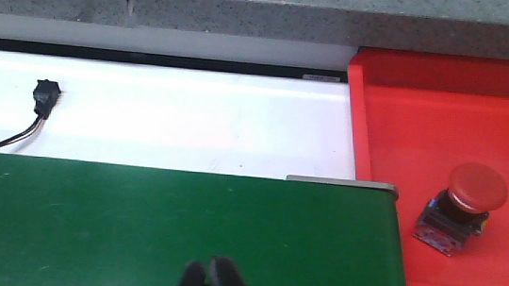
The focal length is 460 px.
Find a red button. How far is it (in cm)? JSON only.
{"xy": [478, 188], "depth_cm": 32.3}
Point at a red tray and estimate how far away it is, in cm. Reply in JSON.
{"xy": [430, 114], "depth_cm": 46.1}
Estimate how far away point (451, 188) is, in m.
0.329
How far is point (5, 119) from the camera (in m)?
0.452
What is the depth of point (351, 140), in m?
0.443
